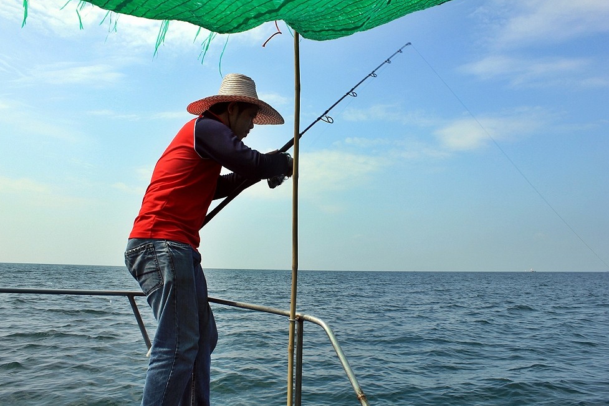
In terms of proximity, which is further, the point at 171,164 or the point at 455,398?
the point at 455,398

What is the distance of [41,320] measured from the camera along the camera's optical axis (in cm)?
1189

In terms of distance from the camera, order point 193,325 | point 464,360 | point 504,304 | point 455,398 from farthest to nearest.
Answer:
point 504,304
point 464,360
point 455,398
point 193,325

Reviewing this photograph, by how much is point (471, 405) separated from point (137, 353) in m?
5.45

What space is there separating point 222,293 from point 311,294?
555 cm

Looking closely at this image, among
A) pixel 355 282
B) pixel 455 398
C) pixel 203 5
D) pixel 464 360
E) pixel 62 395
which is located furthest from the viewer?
pixel 355 282

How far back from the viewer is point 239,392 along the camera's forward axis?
20.6ft

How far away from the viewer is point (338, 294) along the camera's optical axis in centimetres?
2984

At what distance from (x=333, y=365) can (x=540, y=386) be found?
3316 millimetres

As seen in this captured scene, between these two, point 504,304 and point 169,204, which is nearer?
point 169,204

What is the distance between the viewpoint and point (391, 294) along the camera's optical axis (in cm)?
3219

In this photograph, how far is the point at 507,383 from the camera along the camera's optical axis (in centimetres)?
736

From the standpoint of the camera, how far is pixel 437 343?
1099cm

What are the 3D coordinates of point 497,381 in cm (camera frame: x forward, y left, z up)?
(744, -311, -289)

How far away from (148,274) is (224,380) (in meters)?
5.47

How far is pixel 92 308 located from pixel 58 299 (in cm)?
511

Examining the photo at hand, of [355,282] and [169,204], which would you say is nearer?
[169,204]

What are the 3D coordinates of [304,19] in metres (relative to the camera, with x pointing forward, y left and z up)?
(1.76, 0.00, 0.70)

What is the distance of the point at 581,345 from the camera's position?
1126 cm

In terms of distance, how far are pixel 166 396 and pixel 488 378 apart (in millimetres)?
7181

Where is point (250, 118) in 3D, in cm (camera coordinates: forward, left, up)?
(215, 25, 39)

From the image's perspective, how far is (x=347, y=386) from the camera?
6.78m

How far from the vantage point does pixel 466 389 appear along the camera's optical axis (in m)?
6.99
